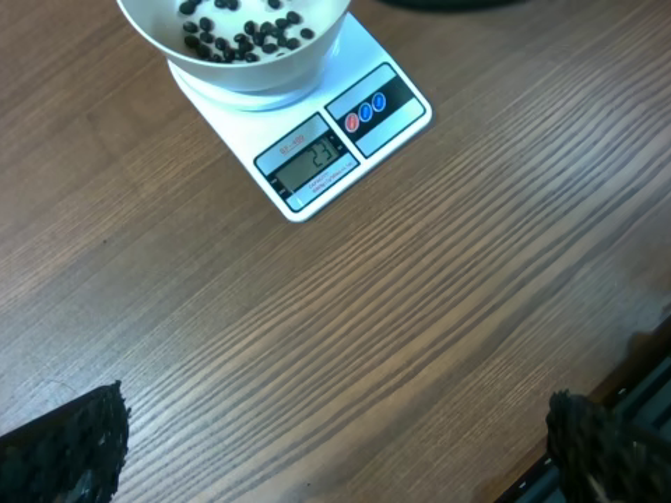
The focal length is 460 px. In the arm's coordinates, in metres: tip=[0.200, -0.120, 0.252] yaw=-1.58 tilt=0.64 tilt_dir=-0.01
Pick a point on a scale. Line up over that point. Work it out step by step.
Scale: pixel (308, 137)
Going straight down, the gripper lands at: (344, 357)
Offset right in the image ≈ -0.032 m
Offset up in the image ≈ 0.172 m
Image right, in the arm's axes = (cos(yaw), sin(yaw)) = (cos(-1.58), sin(-1.58)) = (-0.009, -1.000)
Image up, in the arm's axes = (-sin(yaw), cos(yaw)) = (1.000, -0.009)
Move = offset right * image right + offset up * image up = -0.032 * (-0.009, -1.000) + 0.172 * (1.000, -0.009) = (0.172, 0.030) m
New position = tip + move = (0.200, -0.120) + (0.172, 0.030) = (0.372, -0.090) m
Distance to move = sqrt(0.172^2 + 0.030^2) = 0.175 m
Lined up already (within 0.02 m)? 0.175 >= 0.02, so no
